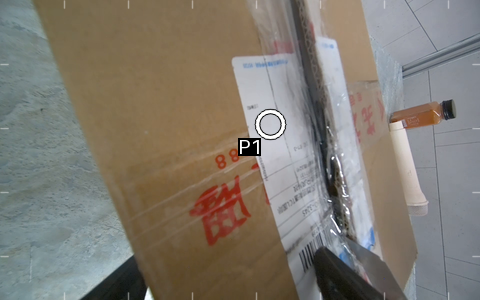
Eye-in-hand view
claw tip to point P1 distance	71mm.
